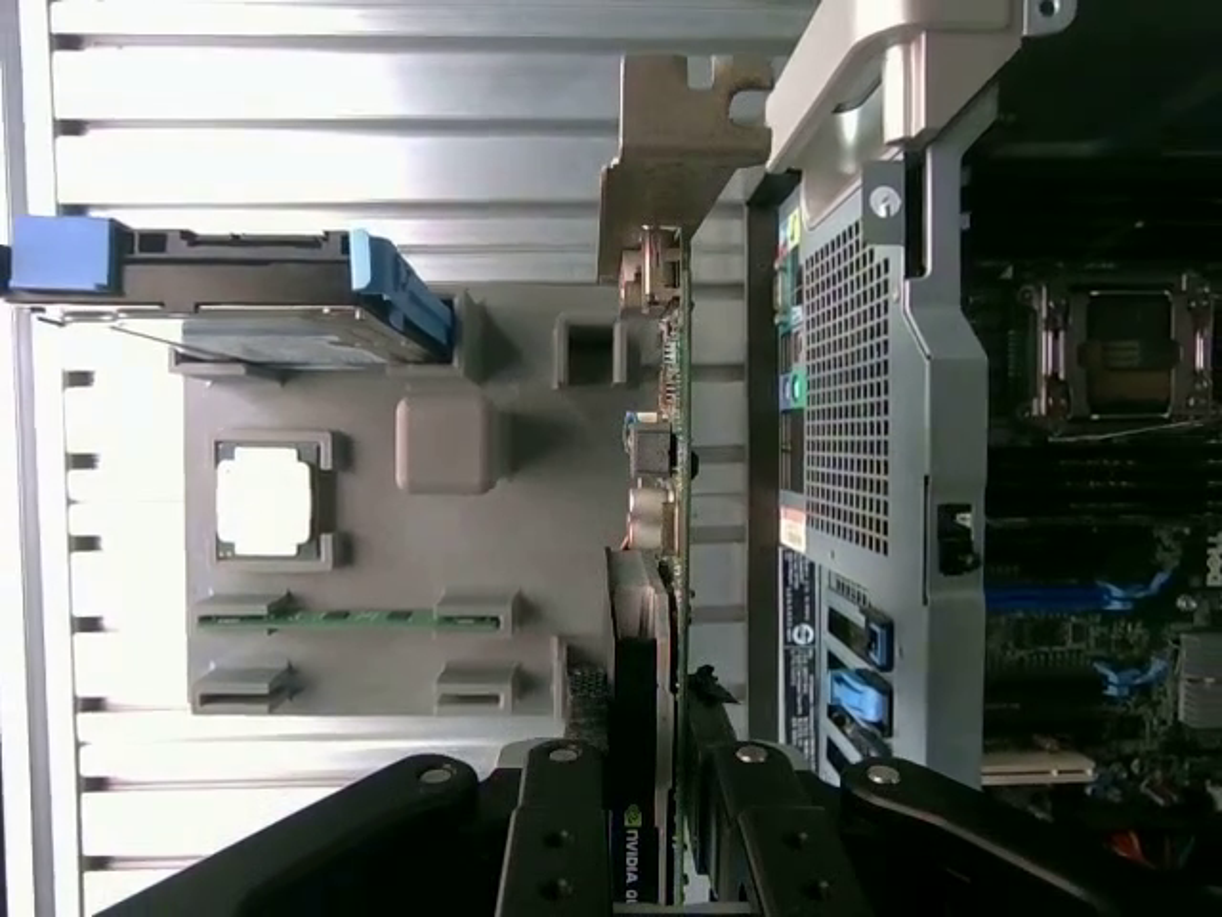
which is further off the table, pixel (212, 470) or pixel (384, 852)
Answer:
pixel (384, 852)
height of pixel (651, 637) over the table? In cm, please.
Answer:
23.4 cm
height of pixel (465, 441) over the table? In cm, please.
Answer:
14.4 cm
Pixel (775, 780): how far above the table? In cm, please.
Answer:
27.0 cm
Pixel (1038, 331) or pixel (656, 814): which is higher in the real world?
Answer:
pixel (656, 814)
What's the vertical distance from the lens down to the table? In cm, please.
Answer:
36.8 cm
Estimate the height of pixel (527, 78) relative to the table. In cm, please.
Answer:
0.0 cm
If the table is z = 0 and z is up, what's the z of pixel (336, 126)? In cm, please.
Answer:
0.0 cm
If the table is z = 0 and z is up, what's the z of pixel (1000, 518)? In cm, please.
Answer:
1.9 cm
